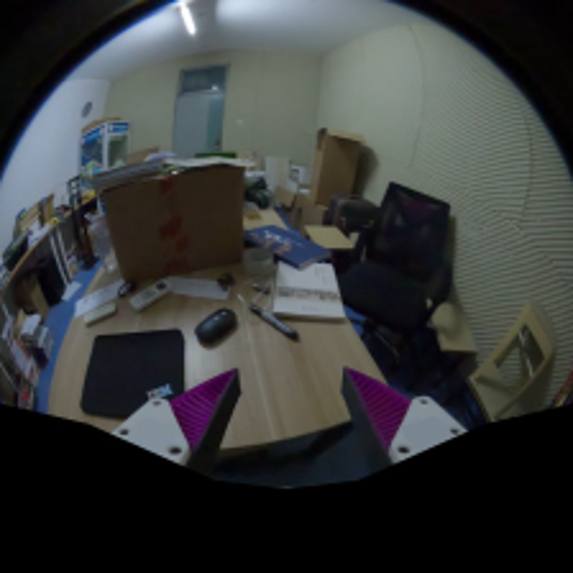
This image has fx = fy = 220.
Prompt: At what distance from the camera does the point at (269, 157) appear, in inches?
Response: 124.3 inches

Prompt: The point at (364, 333) to the point at (466, 305), how far, in inches?
Response: 27.9 inches

Prompt: Taking depth into account, what's the distance between the wooden desk at (277, 374) and the point at (124, 310), in inches? Not visible? Then just say 'None'.
Response: 17.4 inches

Prompt: Give the pixel coordinates of a notebook. Not visible? Then just say 'None'.
Response: (305, 290)

Prompt: Where in the image do you see a large cardboard box, and how far from the camera (in inches)? Not visible? Then just say 'None'.
Response: (175, 218), 20.9 inches

